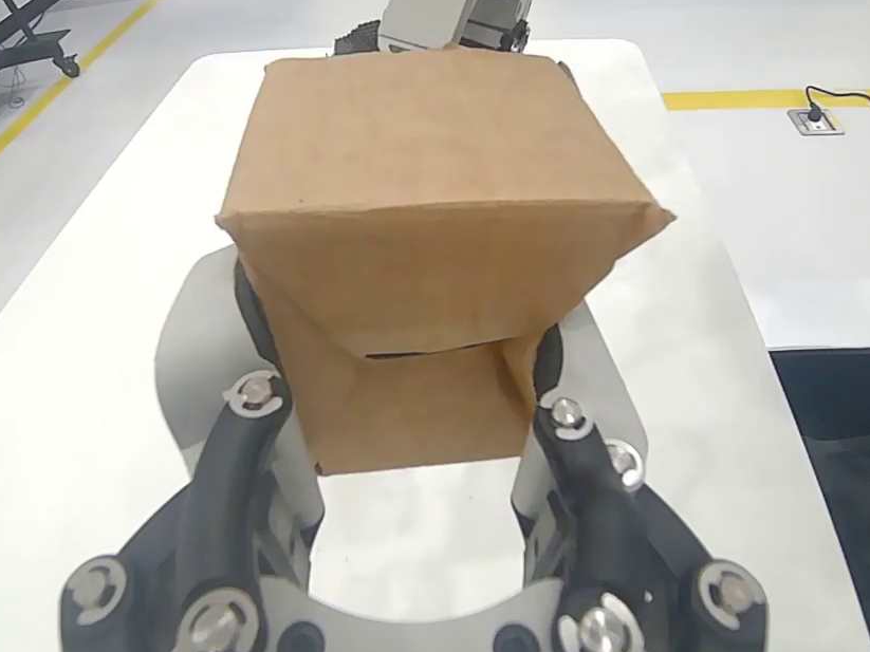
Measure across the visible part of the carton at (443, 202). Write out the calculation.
Actual size ≈ 10.4 cm
Opposite edges: (428, 51), (470, 458)
Size in the image = √((470 − 428)² + (458 − 51)²) = 409 px
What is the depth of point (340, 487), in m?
0.300
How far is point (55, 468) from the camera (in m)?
0.323
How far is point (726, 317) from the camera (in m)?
0.355
